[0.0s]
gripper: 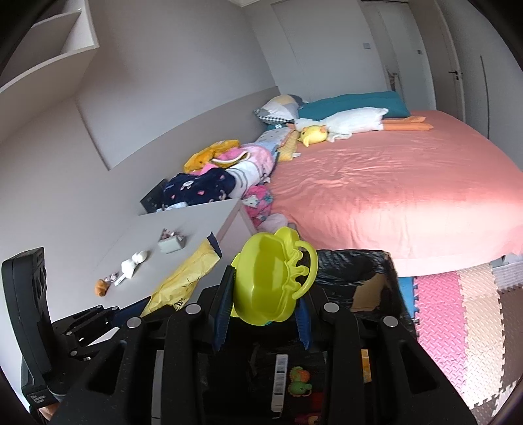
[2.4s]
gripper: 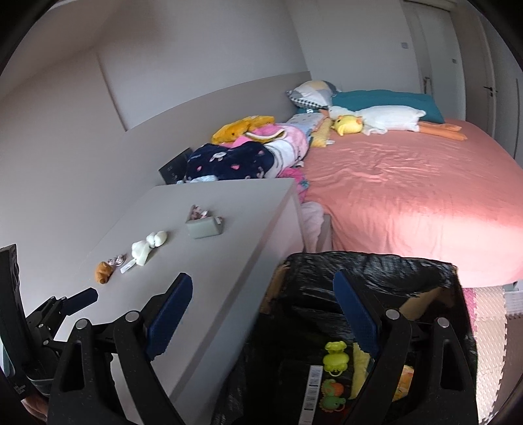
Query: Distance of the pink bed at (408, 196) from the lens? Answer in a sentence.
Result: I'd estimate 24.5 inches.
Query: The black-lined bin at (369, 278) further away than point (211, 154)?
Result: No
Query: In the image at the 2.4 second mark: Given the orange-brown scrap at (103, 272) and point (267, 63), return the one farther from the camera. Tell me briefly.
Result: Point (267, 63), by depth.
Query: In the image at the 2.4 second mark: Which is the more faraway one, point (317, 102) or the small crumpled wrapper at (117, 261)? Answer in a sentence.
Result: Point (317, 102) lies farther out.
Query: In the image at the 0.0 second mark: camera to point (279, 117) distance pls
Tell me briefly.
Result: Maybe 63.8 inches.
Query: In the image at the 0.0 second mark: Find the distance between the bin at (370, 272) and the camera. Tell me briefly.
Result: Roughly 12.6 inches from the viewpoint.
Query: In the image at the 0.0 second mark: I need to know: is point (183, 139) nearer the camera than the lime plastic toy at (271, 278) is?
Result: No
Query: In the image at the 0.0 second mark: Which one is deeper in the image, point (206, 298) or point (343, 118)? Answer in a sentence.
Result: I'd go with point (343, 118).
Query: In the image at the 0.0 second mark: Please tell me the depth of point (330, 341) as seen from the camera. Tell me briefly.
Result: Roughly 2.4 inches from the viewpoint.
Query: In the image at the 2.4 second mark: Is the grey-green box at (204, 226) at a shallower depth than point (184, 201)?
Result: Yes
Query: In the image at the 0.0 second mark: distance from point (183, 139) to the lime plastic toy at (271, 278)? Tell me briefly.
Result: Close to 39.7 inches.
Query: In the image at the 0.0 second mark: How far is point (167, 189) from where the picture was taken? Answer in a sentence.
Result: It's 28.6 inches away.
